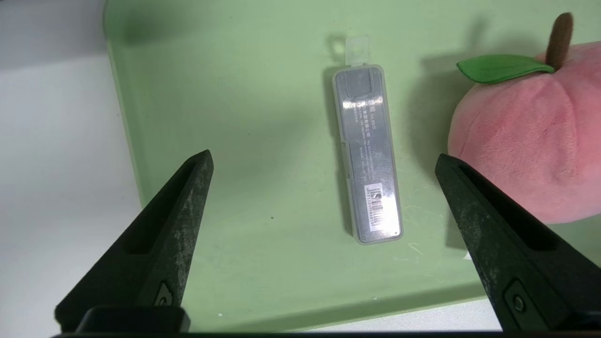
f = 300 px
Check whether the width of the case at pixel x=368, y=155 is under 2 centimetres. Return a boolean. false
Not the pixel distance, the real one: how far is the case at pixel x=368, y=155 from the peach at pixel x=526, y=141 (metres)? I'd say 0.090 metres.
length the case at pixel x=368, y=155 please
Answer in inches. around 4.9 inches
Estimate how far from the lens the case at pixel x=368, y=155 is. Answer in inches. The camera is 8.3 inches from the case at pixel x=368, y=155.
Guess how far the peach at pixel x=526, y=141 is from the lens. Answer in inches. Estimated at 6.2 inches.
